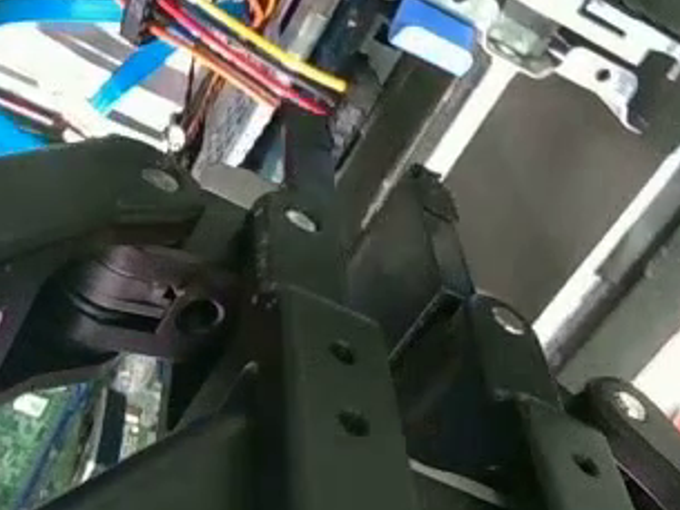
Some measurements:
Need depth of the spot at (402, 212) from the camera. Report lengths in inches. 5.9 inches
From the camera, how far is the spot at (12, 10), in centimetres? 18.8 centimetres
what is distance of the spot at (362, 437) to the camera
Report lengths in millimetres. 80 millimetres
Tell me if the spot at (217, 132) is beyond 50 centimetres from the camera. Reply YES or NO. NO
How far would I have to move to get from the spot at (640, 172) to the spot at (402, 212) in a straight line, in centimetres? 7.3 centimetres
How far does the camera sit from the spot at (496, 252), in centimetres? 27.7 centimetres
